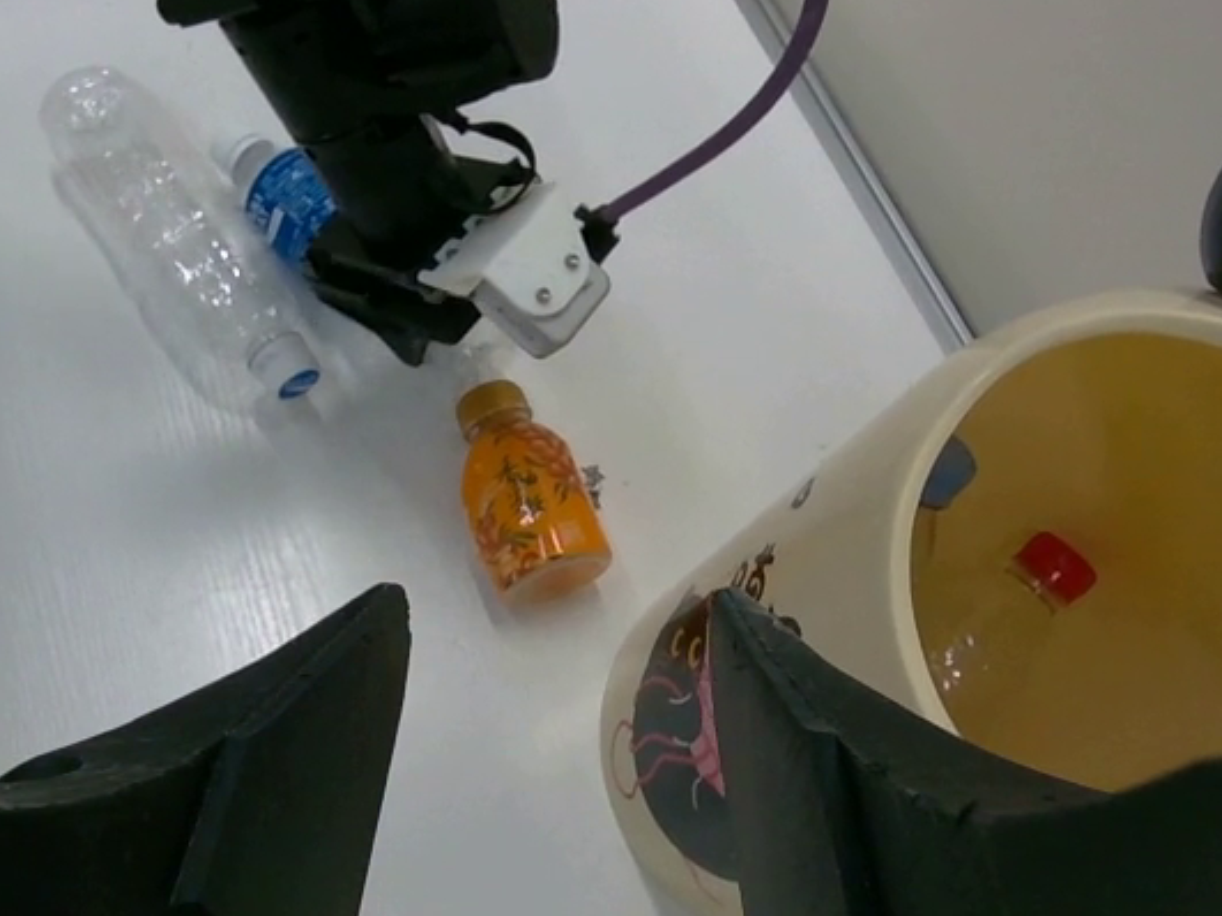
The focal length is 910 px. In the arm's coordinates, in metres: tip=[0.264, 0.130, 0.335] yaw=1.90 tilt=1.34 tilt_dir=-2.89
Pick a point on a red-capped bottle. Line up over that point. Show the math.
Red-capped bottle: at (1052, 569)
Where the gripper would land: (372, 814)
Gap right in the picture ≈ 0.244 m
Gap up in the picture ≈ 0.085 m
Picture right, in the arm's axes = (cos(yaw), sin(yaw)) = (cos(1.90), sin(1.90)) = (-0.323, 0.946)
Picture up, in the arm's axes = (-sin(yaw), cos(yaw)) = (-0.946, -0.323)
Move = gap right * picture right + gap up * picture up = 0.244 * (-0.323, 0.946) + 0.085 * (-0.946, -0.323) = (-0.159, 0.203) m
Target = tip + move = (0.264, 0.130) + (-0.159, 0.203) = (0.105, 0.333) m
Length of the move = sqrt((-0.159)^2 + 0.203^2) = 0.258 m
Lined up already (within 0.02 m)? 0.258 >= 0.02, so no
